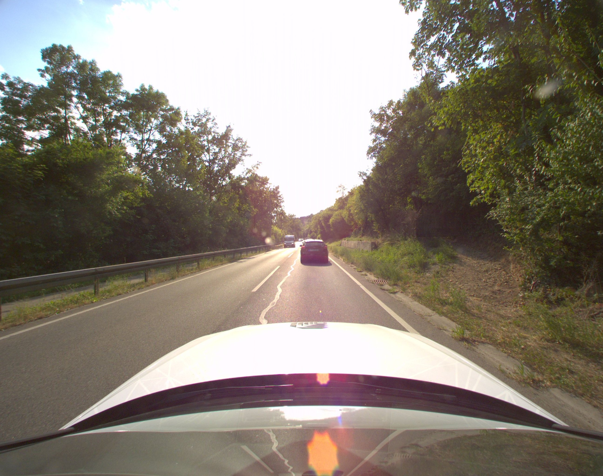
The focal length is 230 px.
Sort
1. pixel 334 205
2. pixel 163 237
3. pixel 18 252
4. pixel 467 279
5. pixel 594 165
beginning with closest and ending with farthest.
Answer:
pixel 594 165
pixel 467 279
pixel 18 252
pixel 163 237
pixel 334 205

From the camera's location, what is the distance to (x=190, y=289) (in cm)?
691

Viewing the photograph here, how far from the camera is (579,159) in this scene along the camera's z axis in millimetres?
3590

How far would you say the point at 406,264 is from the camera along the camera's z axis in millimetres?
9956

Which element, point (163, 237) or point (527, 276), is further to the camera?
point (163, 237)

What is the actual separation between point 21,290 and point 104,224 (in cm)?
682

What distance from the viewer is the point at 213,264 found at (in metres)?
13.3

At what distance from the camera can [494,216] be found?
5499 millimetres

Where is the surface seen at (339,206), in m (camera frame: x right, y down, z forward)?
(7.97, -7.15, 53.77)

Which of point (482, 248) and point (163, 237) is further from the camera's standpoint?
point (163, 237)

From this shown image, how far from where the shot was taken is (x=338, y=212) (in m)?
47.6

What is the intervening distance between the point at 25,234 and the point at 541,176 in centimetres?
1409

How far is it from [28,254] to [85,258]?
1.63 meters

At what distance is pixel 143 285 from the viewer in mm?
7734

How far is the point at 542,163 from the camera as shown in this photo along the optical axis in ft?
12.8

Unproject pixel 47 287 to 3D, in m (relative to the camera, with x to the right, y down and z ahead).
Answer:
(-5.82, 1.14, 5.09)

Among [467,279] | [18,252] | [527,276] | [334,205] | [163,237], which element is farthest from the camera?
[334,205]

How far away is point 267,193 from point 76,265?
125ft

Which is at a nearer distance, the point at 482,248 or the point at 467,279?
the point at 467,279

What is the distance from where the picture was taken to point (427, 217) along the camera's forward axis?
12.9 metres

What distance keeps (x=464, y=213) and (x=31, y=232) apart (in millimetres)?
18339

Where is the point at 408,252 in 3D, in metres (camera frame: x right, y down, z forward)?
(4.91, 0.76, 10.82)

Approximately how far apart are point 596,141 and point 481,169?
464cm
